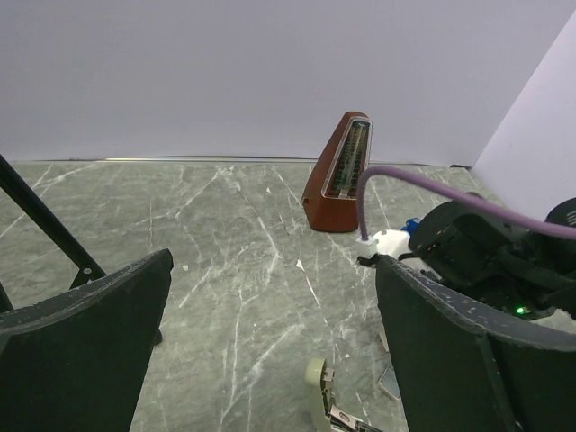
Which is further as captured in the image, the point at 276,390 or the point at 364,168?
the point at 364,168

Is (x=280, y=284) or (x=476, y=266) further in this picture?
(x=280, y=284)

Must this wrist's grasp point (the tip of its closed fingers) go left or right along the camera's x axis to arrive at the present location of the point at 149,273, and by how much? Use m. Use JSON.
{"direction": "left", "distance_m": 0.044}

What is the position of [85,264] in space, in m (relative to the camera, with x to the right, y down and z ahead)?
(-0.173, 0.039, 0.300)

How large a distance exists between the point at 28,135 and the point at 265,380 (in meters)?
0.60

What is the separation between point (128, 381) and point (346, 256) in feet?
1.70

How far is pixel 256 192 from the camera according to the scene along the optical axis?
69.0cm

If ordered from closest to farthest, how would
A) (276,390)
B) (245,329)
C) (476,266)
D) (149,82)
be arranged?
(476,266), (276,390), (245,329), (149,82)

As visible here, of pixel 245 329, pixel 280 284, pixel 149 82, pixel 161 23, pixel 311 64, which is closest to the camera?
pixel 245 329

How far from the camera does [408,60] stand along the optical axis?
2.422 feet

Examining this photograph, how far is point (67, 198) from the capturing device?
0.57 metres

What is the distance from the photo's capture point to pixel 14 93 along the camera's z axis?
0.58m

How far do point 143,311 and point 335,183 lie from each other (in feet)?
1.66

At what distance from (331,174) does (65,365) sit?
0.54 meters

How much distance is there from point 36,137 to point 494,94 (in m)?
1.00

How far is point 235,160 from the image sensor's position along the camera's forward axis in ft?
2.53

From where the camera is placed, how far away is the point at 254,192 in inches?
27.10

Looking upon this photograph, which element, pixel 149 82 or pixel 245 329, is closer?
pixel 245 329

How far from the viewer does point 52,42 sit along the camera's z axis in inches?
21.78

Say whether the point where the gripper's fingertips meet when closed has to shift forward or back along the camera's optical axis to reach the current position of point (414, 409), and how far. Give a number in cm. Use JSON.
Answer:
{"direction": "back", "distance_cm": 4.8}

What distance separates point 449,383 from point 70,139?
0.76 m

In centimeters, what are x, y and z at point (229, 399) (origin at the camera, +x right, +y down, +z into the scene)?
(-6.4, 20.2, 39.1)

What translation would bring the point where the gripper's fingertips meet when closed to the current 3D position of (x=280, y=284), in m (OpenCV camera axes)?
(-0.004, 0.082, 0.380)

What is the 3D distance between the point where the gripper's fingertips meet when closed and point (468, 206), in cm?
20.3

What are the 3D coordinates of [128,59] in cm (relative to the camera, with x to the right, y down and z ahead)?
(-27.1, -27.1, 59.8)

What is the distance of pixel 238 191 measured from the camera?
2.235 ft

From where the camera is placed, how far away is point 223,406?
1.260ft
